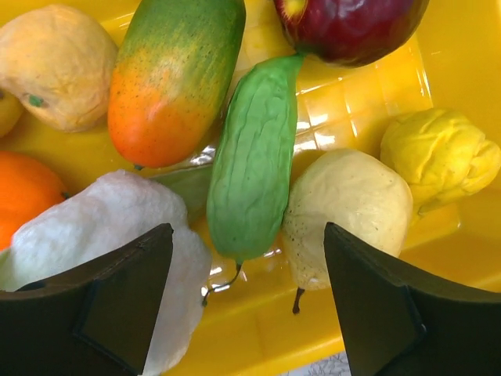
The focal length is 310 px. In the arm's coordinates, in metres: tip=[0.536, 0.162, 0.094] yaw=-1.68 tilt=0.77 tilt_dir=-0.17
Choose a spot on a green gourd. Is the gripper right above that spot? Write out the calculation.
Green gourd: at (247, 199)
Where the gripper would land: (246, 226)
Offset right in the picture ~ 0.000 m
Offset up in the picture ~ 0.014 m
Picture right, in the arm's axes = (cos(yaw), sin(yaw)) = (cos(-1.68), sin(-1.68)) = (-0.109, -0.994)
Picture up, in the arm's axes = (-sin(yaw), cos(yaw)) = (0.994, -0.109)
Move = offset right * picture right + offset up * picture up = 0.000 * (-0.109, -0.994) + 0.014 * (0.994, -0.109) = (0.014, -0.002) m
Goal = tip + move = (0.536, 0.162) + (0.014, -0.002) = (0.550, 0.160) m
Distance to move = sqrt(0.014**2 + (-0.002)**2) = 0.014 m
Lined up (within 0.02 m)? 0.014 < 0.02, so yes
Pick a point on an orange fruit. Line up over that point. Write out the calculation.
Orange fruit: at (32, 188)
Where the gripper would land: (246, 226)
Offset right in the picture ~ -0.109 m
Offset up in the picture ~ 0.019 m
Picture right, in the arm's axes = (cos(yaw), sin(yaw)) = (cos(-1.68), sin(-1.68)) = (-0.109, -0.994)
Picture up, in the arm's axes = (-sin(yaw), cos(yaw)) = (0.994, -0.109)
Move = offset right * picture right + offset up * picture up = -0.109 * (-0.109, -0.994) + 0.019 * (0.994, -0.109) = (0.031, 0.106) m
Goal = tip + move = (0.536, 0.162) + (0.031, 0.106) = (0.567, 0.268) m
Distance to move = sqrt(0.031**2 + 0.106**2) = 0.110 m
Lined up before the move (within 0.02 m)? 0.110 >= 0.02, so no
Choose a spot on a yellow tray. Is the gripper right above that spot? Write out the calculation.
Yellow tray: at (247, 334)
Where the gripper would land: (246, 226)
Offset right in the picture ~ 0.003 m
Offset up in the picture ~ -0.078 m
Picture right, in the arm's axes = (cos(yaw), sin(yaw)) = (cos(-1.68), sin(-1.68)) = (-0.109, -0.994)
Picture up, in the arm's axes = (-sin(yaw), cos(yaw)) = (0.994, -0.109)
Move = offset right * picture right + offset up * picture up = 0.003 * (-0.109, -0.994) + (-0.078) * (0.994, -0.109) = (-0.078, 0.006) m
Goal = tip + move = (0.536, 0.162) + (-0.078, 0.006) = (0.458, 0.168) m
Distance to move = sqrt((-0.078)**2 + 0.006**2) = 0.078 m
Lined up (within 0.02 m)? 0.078 >= 0.02, so no
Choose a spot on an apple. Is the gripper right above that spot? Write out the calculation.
Apple: at (350, 33)
Where the gripper would land: (246, 226)
Offset right in the picture ~ 0.053 m
Offset up in the picture ~ 0.098 m
Picture right, in the arm's axes = (cos(yaw), sin(yaw)) = (cos(-1.68), sin(-1.68)) = (-0.109, -0.994)
Picture up, in the arm's axes = (-sin(yaw), cos(yaw)) = (0.994, -0.109)
Move = offset right * picture right + offset up * picture up = 0.053 * (-0.109, -0.994) + 0.098 * (0.994, -0.109) = (0.092, -0.063) m
Goal = tip + move = (0.536, 0.162) + (0.092, -0.063) = (0.628, 0.099) m
Distance to move = sqrt(0.092**2 + (-0.063)**2) = 0.112 m
Lined up (within 0.02 m)? 0.112 >= 0.02, so no
